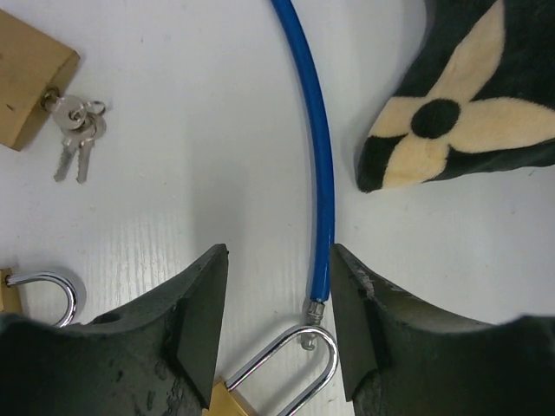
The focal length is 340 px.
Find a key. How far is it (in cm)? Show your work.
Pixel: (88, 143)
Endpoints: (78, 182), (99, 115)
Apparent size = √((99 - 78)² + (182 - 115)²) = 70 px
Real size ≈ 4.3 cm
Distance = focal length · real size / apparent size = 340 · 4.3 / 70 = 20.9 cm
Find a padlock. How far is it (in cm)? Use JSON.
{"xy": [226, 403], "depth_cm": 20.3}
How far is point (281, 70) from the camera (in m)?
0.24
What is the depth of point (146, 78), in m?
0.22
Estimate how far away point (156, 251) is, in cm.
21.3
